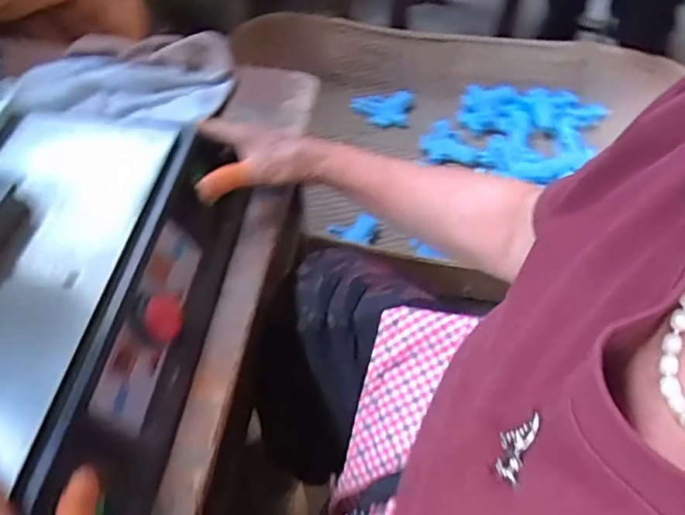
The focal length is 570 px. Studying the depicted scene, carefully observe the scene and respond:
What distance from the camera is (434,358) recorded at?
510 mm

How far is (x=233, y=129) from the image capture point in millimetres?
540

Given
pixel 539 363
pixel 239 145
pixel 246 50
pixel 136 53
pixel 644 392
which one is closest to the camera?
pixel 644 392

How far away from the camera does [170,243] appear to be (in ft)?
1.568

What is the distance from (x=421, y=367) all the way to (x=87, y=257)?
294 millimetres

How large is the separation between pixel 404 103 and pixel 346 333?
39.39 inches

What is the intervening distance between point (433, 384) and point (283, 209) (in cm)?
22.8

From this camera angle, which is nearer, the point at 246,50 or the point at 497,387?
the point at 497,387

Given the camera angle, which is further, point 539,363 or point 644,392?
point 539,363

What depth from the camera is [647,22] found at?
1.336m

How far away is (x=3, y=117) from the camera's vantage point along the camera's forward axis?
507 mm

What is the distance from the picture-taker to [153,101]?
2.097ft

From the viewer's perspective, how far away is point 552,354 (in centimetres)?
26.7

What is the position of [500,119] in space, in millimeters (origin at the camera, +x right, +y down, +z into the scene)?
(389, -339, 1398)

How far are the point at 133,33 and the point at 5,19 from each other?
229 mm

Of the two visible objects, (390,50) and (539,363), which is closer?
(539,363)

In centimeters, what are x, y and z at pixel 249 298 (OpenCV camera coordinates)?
(-8.4, 3.7, 51.3)

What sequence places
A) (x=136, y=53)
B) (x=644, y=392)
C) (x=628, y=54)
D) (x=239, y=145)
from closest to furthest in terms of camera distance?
1. (x=644, y=392)
2. (x=239, y=145)
3. (x=136, y=53)
4. (x=628, y=54)

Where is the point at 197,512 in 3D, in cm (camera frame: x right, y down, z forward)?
(-10.3, 18.2, 40.5)

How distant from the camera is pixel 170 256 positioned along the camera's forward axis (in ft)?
1.559

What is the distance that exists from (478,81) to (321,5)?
578mm

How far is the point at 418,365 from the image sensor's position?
1.679ft

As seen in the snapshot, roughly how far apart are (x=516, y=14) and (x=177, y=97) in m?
1.101
